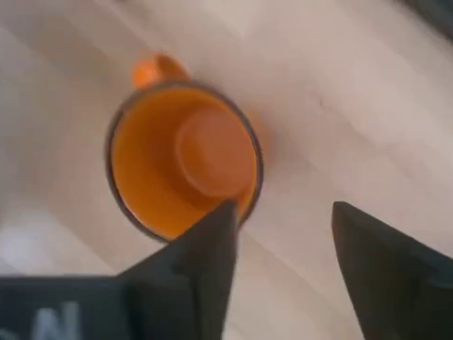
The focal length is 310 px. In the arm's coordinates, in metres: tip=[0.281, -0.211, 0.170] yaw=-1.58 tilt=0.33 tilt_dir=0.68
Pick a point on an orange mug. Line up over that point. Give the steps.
Orange mug: at (185, 163)
Where the gripper would land: (312, 170)
Error right in the picture: about -0.121 m
Error up in the picture: about 0.003 m
Picture right, in the arm's axes = (cos(yaw), sin(yaw)) = (cos(-1.58), sin(-1.58)) = (-0.009, -1.000)
Picture up, in the arm's axes = (-sin(yaw), cos(yaw)) = (1.000, -0.009)
Move = error right * picture right + error up * picture up = -0.121 * (-0.009, -1.000) + 0.003 * (1.000, -0.009) = (0.004, 0.121) m
New position = tip + move = (0.281, -0.211) + (0.004, 0.121) = (0.285, -0.090) m
Length of the move = sqrt(0.004^2 + 0.121^2) = 0.121 m
Lined up before the move (within 0.02 m)? 0.121 >= 0.02, so no
